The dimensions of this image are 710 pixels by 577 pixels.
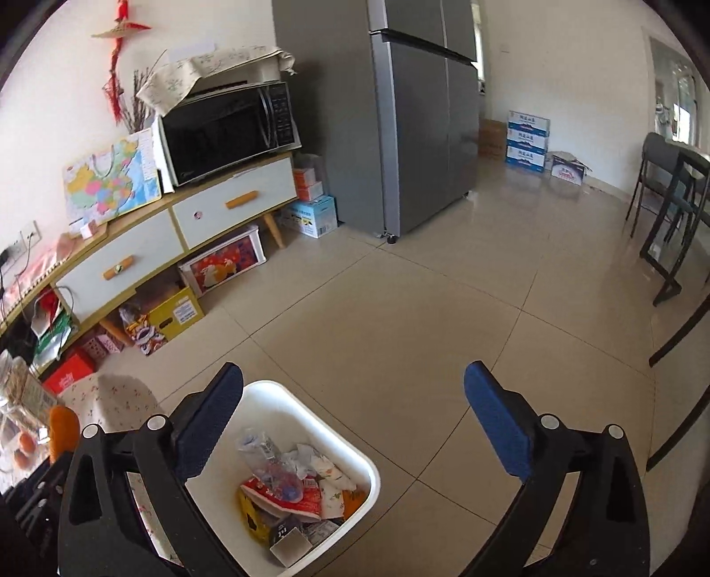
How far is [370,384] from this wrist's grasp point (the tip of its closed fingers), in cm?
53.2

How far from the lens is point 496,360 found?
626mm

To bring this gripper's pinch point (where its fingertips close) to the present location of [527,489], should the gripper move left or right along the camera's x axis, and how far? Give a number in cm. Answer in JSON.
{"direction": "right", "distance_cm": 3.8}

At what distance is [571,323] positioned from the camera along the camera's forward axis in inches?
26.31

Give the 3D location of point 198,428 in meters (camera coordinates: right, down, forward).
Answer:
(-0.049, 0.044, 0.068)

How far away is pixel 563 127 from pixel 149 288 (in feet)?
10.932

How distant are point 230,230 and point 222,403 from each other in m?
0.938

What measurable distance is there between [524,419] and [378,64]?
3.190ft

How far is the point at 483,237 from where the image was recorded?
109.2 cm

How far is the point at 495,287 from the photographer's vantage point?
0.840 m

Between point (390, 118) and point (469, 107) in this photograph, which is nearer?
point (390, 118)

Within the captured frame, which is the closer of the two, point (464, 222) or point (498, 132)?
point (464, 222)

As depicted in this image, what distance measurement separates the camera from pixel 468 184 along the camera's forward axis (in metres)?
1.395

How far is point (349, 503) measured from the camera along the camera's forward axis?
1.192ft

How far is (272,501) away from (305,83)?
131.9 centimetres

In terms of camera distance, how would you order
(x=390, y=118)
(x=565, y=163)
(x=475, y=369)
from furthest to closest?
(x=565, y=163) → (x=390, y=118) → (x=475, y=369)

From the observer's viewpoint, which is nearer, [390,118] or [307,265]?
[390,118]

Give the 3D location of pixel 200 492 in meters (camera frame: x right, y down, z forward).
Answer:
(-0.228, 0.298, 0.271)

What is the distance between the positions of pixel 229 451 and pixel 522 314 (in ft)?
2.718

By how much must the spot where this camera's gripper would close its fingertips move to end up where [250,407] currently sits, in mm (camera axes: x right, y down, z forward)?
(-147, 128, 208)

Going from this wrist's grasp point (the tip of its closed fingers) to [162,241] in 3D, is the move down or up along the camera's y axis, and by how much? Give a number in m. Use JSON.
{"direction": "up", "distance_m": 0.191}

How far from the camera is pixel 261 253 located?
1.053m

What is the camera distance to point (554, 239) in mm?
1058

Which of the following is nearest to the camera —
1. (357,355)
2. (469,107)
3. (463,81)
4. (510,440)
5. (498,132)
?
(510,440)

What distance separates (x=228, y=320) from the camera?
32.71 inches

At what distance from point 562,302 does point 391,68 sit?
95.6 cm

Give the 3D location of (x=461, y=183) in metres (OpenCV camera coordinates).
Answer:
(0.569, -0.566, 1.311)
